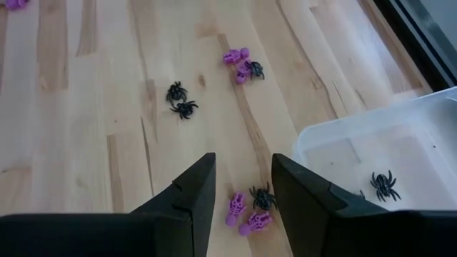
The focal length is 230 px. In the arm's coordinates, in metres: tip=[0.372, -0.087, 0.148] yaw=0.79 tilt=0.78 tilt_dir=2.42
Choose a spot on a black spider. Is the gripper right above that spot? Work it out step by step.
Black spider: pixel (383, 183)
Where the gripper would land: (244, 201)
Gap right in the picture: about 0.148 m
Gap up in the picture: about 0.018 m
Picture right, in the arm's axes = (cos(yaw), sin(yaw)) = (cos(0.79), sin(0.79)) = (0.704, 0.710)
Picture up, in the arm's axes = (-sin(yaw), cos(yaw)) = (-0.710, 0.704)
Move = gap right * picture right + gap up * picture up = 0.148 * (0.704, 0.710) + 0.018 * (-0.710, 0.704) = (0.091, 0.118) m
New position = tip + move = (0.372, -0.087) + (0.091, 0.118) = (0.463, 0.031) m
Length of the move = sqrt(0.091^2 + 0.118^2) = 0.149 m
Lined up (within 0.02 m)? 0.149 >= 0.02, so no
